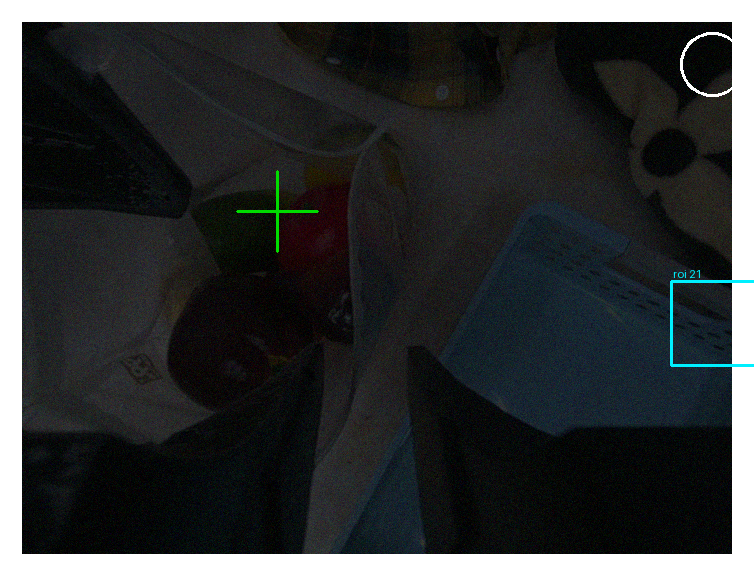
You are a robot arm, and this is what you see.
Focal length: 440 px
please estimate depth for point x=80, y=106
0.123 metres.

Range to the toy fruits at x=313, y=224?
0.245 metres.

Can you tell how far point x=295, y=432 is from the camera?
0.095 metres.

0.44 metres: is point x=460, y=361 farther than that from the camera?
Nope.

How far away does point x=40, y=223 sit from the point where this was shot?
0.387 metres.

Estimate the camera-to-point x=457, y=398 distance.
0.094 metres.

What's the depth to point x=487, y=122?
0.366 metres.

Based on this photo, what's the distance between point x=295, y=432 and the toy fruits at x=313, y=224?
0.166 metres.

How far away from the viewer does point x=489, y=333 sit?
0.343 metres.

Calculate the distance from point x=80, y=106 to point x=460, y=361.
0.287 metres.

